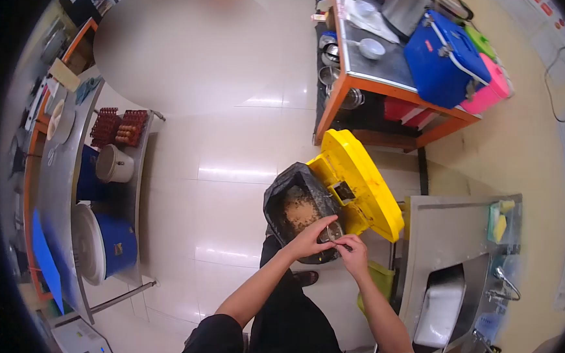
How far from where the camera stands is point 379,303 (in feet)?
1.23

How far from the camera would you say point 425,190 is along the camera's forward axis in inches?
52.35

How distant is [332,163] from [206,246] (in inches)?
40.36

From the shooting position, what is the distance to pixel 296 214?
1085 millimetres

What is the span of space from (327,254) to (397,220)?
0.41 metres

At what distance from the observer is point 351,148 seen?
19.76 inches

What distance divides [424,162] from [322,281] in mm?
1258

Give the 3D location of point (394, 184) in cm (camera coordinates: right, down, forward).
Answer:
(96.1, 6.7, 154.0)

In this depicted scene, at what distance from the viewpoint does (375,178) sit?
48.5 centimetres

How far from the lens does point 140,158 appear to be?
1217 mm

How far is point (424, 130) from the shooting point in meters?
1.17

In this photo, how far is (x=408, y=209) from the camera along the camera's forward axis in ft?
1.72

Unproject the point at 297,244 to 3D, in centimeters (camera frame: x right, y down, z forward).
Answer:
(3.8, 18.3, 51.8)

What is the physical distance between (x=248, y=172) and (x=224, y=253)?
605mm

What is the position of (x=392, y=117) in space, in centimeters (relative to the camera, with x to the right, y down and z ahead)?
(82.3, -45.3, 129.8)

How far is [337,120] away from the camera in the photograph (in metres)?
1.37

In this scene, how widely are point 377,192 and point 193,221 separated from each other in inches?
48.61
